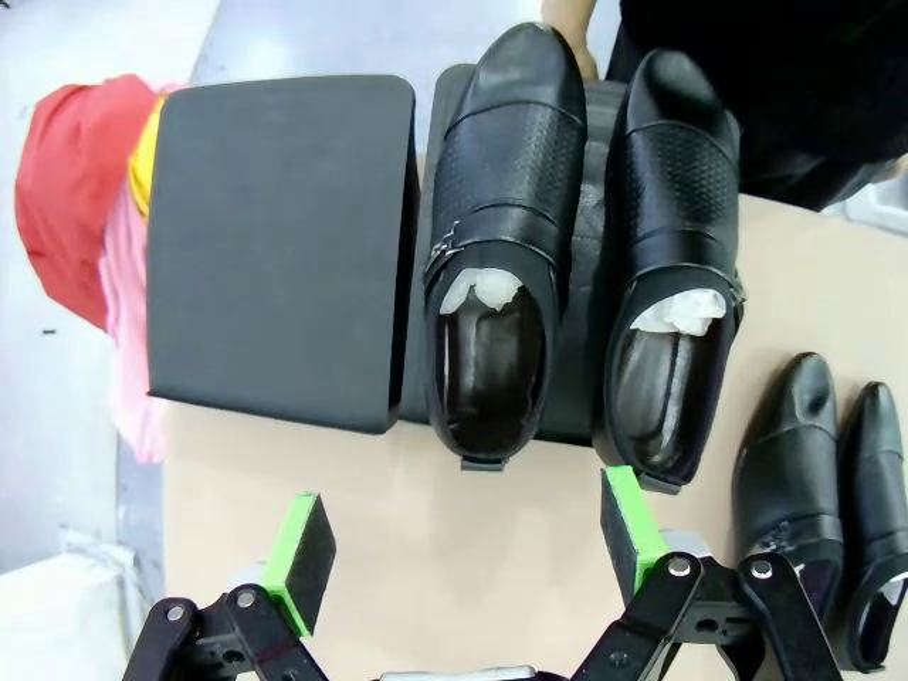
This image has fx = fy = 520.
**Question:** How wide must the gripper open to fit around the glossy black shoe at (508, 170)?
**Answer:** roughly 7.5cm

**Question:** How far off is the red cloth from whoever took this picture?
**Answer:** roughly 57.8cm

